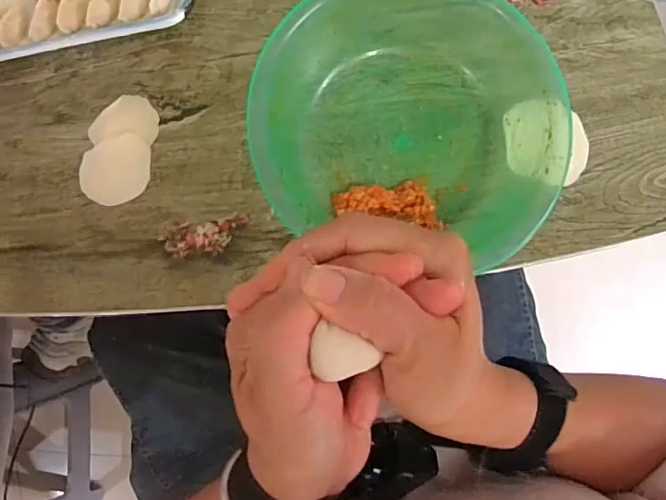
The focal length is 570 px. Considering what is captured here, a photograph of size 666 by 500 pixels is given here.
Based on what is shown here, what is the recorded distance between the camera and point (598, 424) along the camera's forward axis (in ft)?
0.900

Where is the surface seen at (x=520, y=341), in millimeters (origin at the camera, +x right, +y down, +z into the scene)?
(199, 102, 578)

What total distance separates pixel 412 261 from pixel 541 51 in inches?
9.94

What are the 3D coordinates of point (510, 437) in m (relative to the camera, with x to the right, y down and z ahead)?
(0.086, 0.092, 0.255)

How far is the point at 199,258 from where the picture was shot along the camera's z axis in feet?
1.477

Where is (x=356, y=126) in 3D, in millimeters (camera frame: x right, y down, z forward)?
(20, -100, 459)

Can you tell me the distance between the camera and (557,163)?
38.3 cm

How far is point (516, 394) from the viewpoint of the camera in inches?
9.99

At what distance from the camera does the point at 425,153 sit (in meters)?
0.454

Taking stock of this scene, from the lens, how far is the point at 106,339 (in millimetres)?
568

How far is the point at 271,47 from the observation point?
382mm

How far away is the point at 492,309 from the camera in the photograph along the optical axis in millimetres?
577

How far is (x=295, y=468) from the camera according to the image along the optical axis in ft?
0.736
